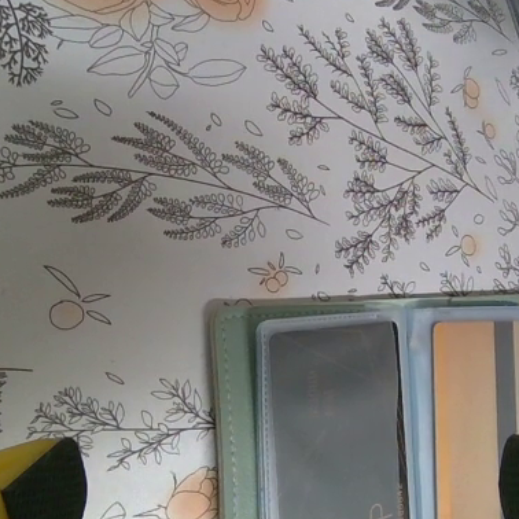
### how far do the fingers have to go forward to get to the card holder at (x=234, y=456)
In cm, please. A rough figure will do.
5cm

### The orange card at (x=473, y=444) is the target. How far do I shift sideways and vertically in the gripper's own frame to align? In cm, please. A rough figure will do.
right: 7cm, down: 8cm

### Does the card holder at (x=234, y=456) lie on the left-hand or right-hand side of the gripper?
left

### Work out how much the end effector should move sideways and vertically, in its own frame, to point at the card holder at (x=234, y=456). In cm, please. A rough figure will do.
left: 2cm, down: 5cm

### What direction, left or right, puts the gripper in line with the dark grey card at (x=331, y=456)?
right

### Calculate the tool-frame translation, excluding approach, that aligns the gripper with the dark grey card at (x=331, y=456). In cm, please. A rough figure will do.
right: 1cm, down: 6cm

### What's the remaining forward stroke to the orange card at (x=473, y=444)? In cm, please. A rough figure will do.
8cm

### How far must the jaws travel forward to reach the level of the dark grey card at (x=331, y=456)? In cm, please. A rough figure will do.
6cm

